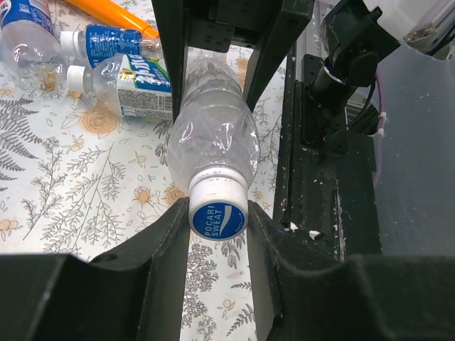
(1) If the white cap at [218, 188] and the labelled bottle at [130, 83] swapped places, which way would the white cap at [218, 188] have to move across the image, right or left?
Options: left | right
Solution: left
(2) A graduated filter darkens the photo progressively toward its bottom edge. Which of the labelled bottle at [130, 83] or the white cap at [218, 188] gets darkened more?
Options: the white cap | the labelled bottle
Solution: the white cap
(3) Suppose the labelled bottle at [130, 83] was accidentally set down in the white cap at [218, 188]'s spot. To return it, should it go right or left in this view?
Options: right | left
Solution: left
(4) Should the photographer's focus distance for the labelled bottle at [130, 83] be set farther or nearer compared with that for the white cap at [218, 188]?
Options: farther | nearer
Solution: farther
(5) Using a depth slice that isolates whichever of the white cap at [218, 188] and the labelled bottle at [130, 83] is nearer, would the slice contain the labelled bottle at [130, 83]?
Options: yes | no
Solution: no
